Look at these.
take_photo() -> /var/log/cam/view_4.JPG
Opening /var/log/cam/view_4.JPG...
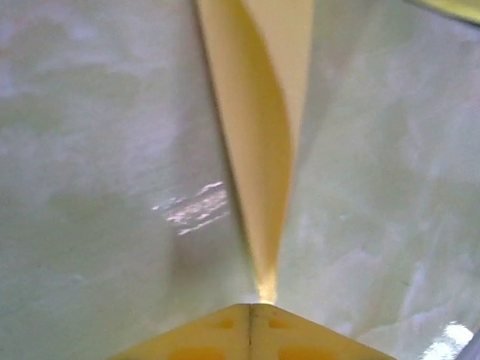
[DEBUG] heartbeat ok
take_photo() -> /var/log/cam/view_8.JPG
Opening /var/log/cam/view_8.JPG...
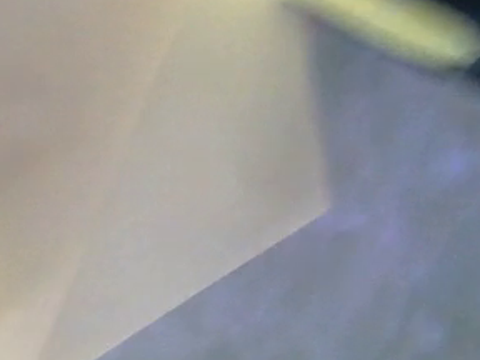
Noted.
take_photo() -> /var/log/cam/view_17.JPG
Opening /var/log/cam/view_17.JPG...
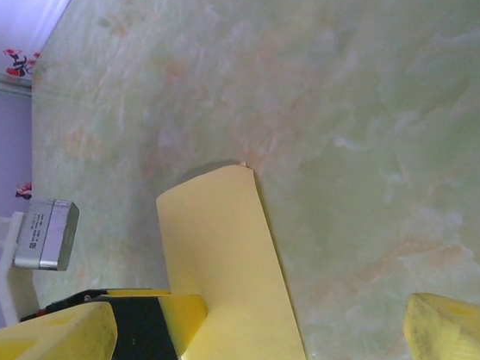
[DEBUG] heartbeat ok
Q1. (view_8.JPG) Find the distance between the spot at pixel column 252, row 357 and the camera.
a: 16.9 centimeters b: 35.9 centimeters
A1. a

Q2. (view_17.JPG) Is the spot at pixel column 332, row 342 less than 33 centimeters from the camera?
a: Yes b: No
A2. a

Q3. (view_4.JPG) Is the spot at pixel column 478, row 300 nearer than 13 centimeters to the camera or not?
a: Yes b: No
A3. b

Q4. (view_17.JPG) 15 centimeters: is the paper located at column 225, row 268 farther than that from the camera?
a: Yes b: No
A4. a

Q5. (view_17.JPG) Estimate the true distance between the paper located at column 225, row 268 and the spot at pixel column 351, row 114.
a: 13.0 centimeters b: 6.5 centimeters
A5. a

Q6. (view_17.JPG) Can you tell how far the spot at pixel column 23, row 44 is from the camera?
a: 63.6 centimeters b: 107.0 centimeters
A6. a

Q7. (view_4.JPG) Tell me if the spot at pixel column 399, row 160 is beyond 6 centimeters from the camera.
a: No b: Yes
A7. b

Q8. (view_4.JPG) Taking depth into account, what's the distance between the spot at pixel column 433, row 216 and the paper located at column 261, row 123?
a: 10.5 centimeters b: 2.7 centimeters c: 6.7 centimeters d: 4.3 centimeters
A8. a

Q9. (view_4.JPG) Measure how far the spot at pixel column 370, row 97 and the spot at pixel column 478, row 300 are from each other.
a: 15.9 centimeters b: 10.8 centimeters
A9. a

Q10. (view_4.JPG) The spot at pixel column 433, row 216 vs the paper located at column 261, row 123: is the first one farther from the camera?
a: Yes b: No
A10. a

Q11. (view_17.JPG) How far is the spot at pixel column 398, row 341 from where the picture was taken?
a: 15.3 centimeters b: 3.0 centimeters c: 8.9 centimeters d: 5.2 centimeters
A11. a

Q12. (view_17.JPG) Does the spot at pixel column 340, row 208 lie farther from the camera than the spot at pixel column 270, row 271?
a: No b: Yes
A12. a

